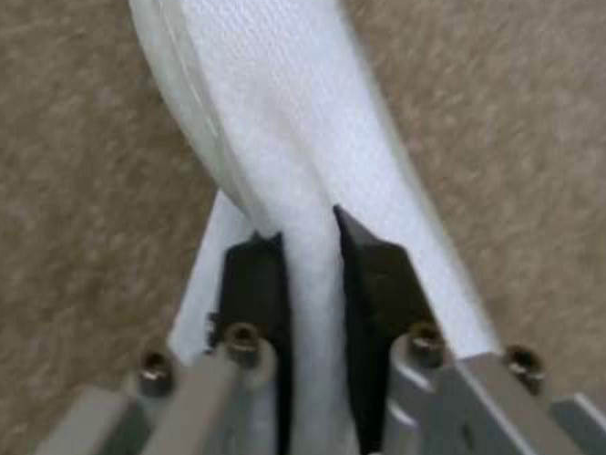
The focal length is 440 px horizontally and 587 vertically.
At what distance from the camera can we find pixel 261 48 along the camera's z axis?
125 mm

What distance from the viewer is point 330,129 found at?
136 mm

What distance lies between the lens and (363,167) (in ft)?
0.454

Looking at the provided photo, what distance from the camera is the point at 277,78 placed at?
12.7cm
